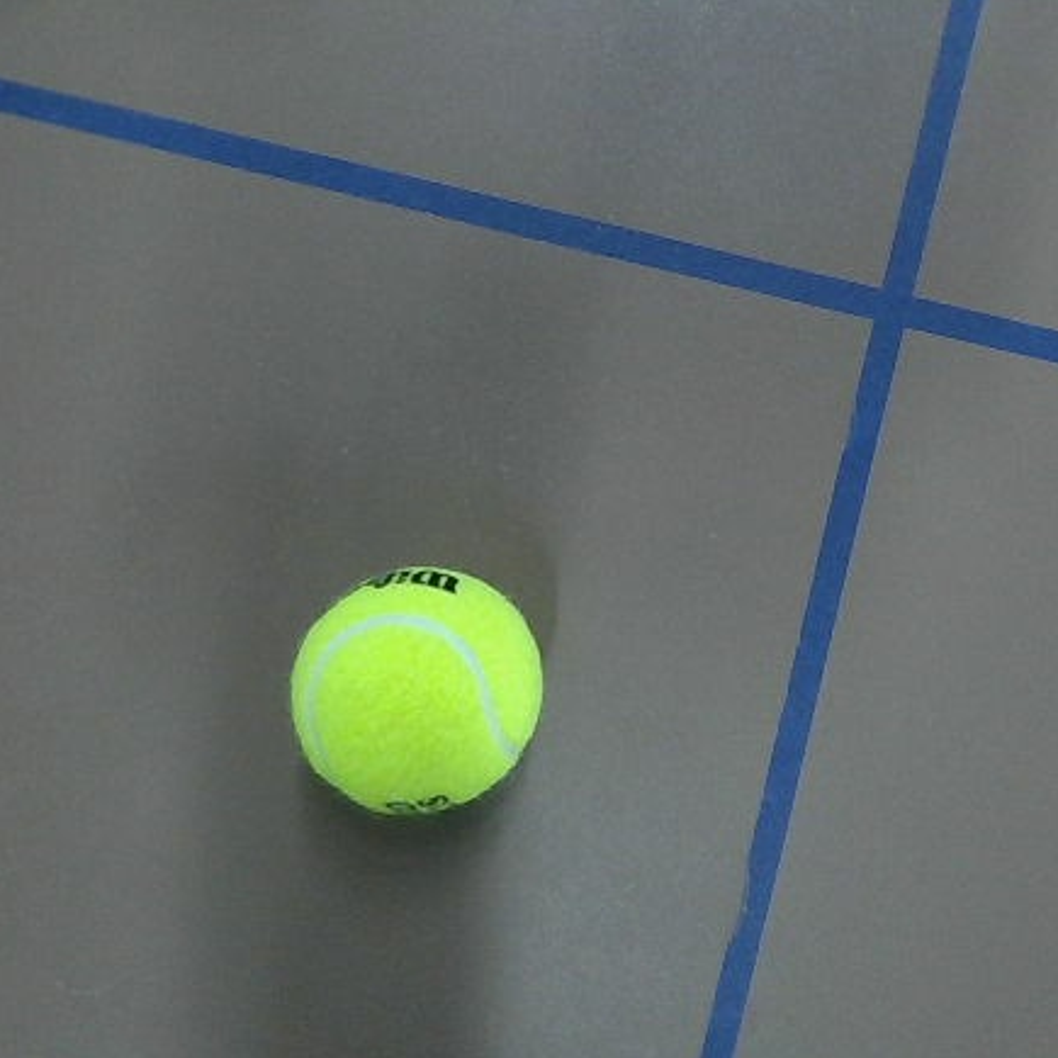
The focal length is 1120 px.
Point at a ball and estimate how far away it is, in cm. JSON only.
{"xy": [414, 679], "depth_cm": 29.2}
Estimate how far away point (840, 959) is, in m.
0.36
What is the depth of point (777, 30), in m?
0.36
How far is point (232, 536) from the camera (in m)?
0.35
